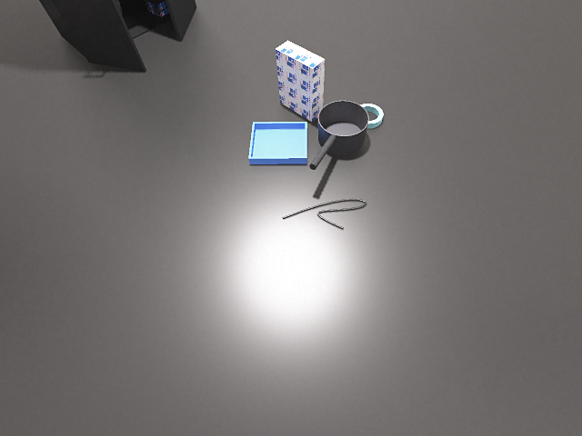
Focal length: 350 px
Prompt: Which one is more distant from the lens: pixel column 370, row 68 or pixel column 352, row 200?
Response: Pixel column 370, row 68.

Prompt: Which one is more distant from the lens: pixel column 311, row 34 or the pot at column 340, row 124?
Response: Pixel column 311, row 34.

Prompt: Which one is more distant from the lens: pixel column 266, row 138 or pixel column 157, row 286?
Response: Pixel column 266, row 138.

